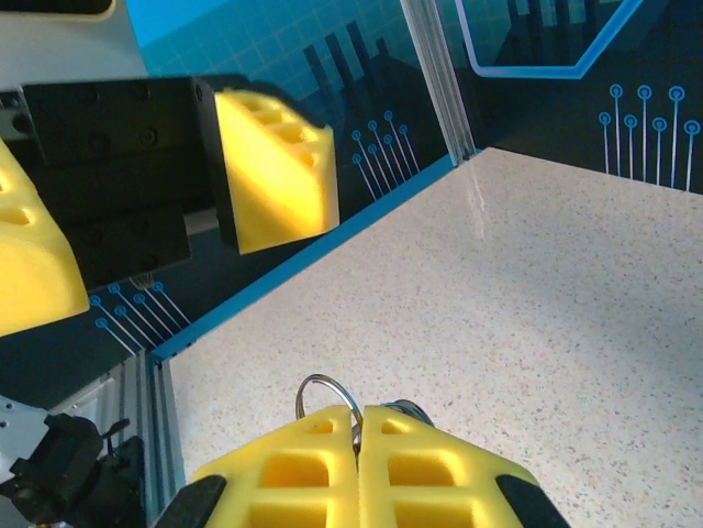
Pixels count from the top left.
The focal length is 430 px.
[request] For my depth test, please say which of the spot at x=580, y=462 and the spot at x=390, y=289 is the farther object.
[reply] The spot at x=390, y=289
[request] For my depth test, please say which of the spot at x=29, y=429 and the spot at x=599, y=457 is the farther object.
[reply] The spot at x=29, y=429
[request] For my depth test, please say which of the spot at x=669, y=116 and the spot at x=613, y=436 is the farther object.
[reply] The spot at x=669, y=116
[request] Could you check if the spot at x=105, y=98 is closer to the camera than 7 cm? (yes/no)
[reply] No
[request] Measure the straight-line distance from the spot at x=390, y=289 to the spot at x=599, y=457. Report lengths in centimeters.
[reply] 33.5 cm
